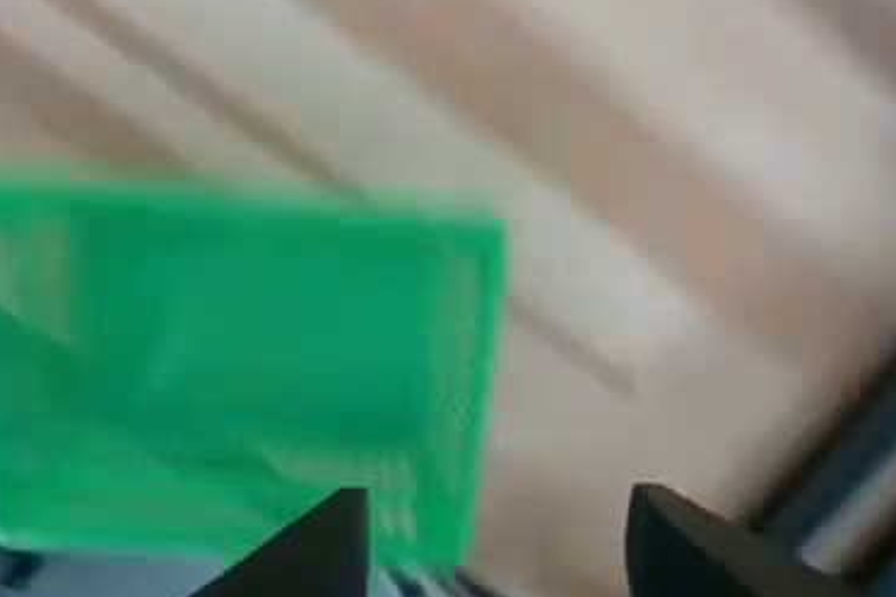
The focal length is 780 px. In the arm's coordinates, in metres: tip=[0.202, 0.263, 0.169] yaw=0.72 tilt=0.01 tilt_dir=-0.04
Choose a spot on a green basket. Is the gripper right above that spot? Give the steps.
Green basket: pixel (220, 345)
Where the gripper would land: (452, 259)
Offset right in the picture ≈ -0.082 m
Offset up in the picture ≈ -0.030 m
Picture right, in the arm's axes = (cos(yaw), sin(yaw)) = (cos(0.72), sin(0.72)) = (0.752, 0.659)
Picture up, in the arm's axes = (-sin(yaw), cos(yaw)) = (-0.659, 0.752)
Move = offset right × picture right + offset up × picture up = -0.082 × (0.752, 0.659) + (-0.030) × (-0.659, 0.752) = (-0.042, -0.077) m
Goal = tip + move = (0.202, 0.263) + (-0.042, -0.077) = (0.160, 0.186) m
Distance to move = √((-0.042)² + (-0.077)²) = 0.088 m
Lined up (within 0.02 m)? 0.088 ≥ 0.02, so no
